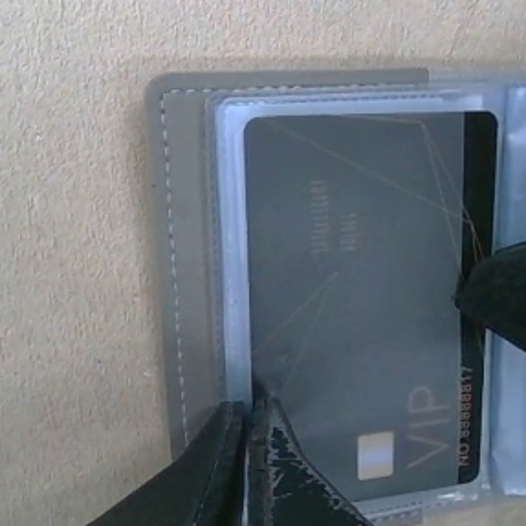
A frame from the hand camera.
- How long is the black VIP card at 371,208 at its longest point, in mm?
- 84mm.
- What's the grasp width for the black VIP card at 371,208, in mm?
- 46mm.
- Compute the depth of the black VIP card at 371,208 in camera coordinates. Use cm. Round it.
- 15cm.
